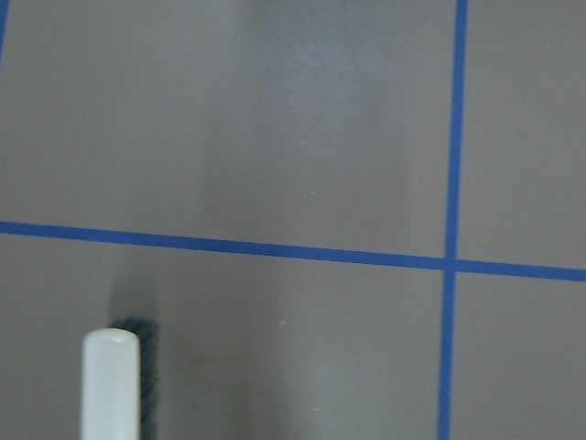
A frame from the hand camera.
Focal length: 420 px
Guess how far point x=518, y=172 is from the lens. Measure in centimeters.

approximately 35.3 centimeters

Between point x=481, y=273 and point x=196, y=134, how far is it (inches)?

approximately 10.4 inches

